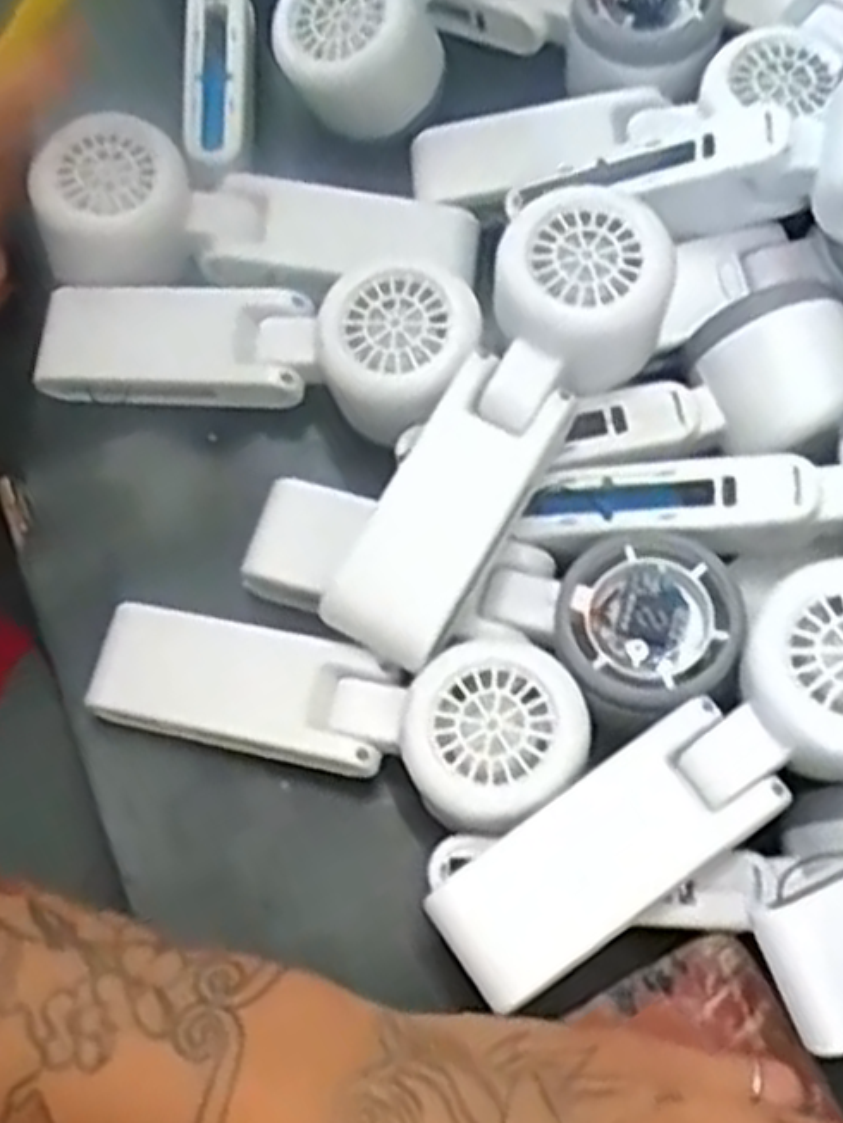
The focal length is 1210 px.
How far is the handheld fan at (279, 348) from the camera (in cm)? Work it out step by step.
Opposite edges: (36, 354), (473, 351)
True size ≈ 15.8 cm
Size in the image = √((473 - 36)² + (354 - 351)²) = 437 px
Distance from the camera = focal length · true size / size in the image = 1210 · 15.8 / 437 = 43.7 cm
